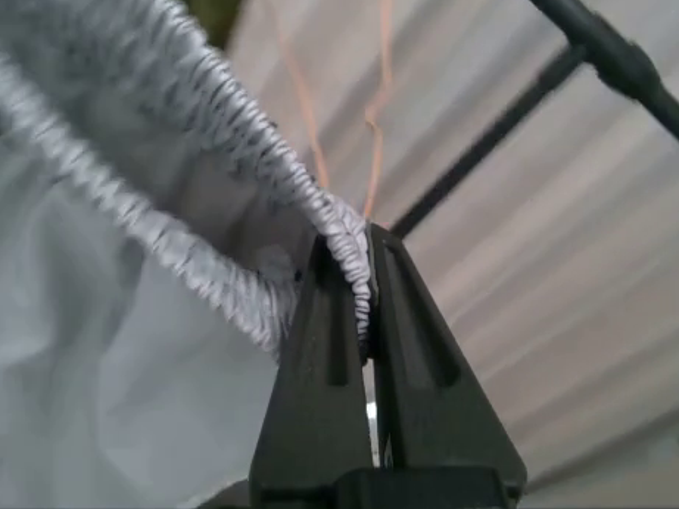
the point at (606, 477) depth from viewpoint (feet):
4.0
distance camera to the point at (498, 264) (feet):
4.2
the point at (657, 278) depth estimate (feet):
4.0
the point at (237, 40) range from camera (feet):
3.8
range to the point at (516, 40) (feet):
3.4
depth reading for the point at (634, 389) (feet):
4.5
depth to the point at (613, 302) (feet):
4.2
